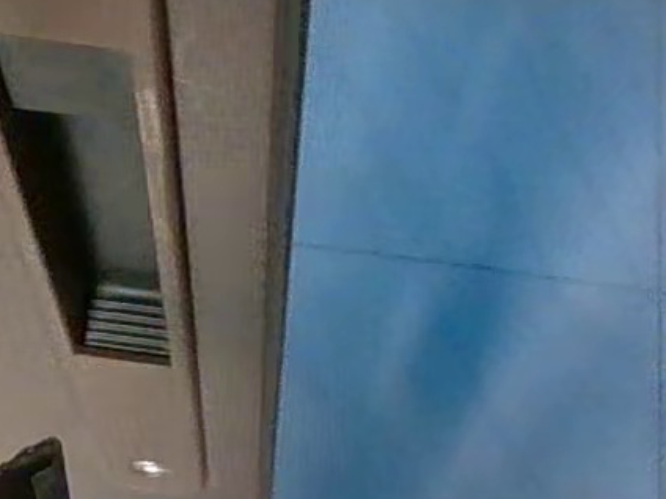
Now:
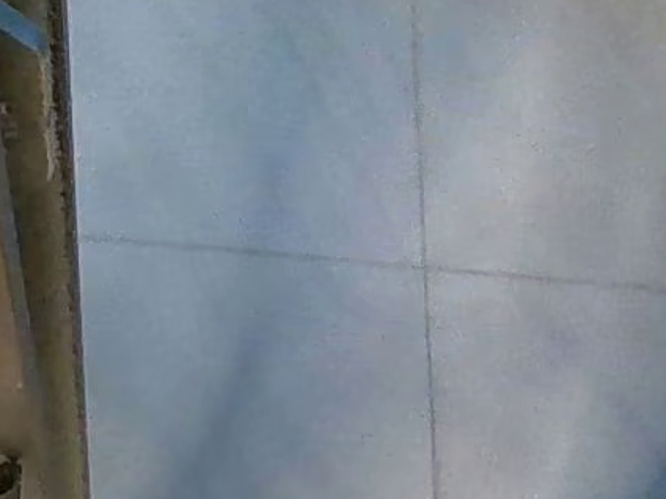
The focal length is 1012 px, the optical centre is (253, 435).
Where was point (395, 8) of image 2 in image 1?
[640, 31]
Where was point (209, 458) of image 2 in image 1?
[430, 468]
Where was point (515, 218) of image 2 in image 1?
out of view
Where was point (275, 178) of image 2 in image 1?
[510, 196]
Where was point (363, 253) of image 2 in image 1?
[597, 274]
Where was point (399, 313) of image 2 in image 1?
[632, 336]
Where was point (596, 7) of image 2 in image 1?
out of view
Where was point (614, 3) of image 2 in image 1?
out of view
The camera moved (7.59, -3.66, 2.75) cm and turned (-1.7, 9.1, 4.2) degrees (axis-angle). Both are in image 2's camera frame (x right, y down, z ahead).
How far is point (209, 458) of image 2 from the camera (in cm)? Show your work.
In image 1: (430, 468)
Lens distortion: small
Corrected for the turn = (430, 468) rotated by (1.7, -9.1, -4.2) degrees = (268, 431)
Parallax in x = 268 − 209 = 59 px
Pixels from centre = 268 − 253 = 15 px
Depth = (focal length × move right − pixels from centre × move ahead) ÷ parallax = (1012 × 7.59 − 15 × 2.75) ÷ 59 = (7681.08 − 41.25) ÷ 59 = 7639.83 ÷ 59 = 129.5 cm
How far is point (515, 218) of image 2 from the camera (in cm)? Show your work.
In image 1: out of view, so can't triangulate
Estimated depth ≈ 145.4 cm
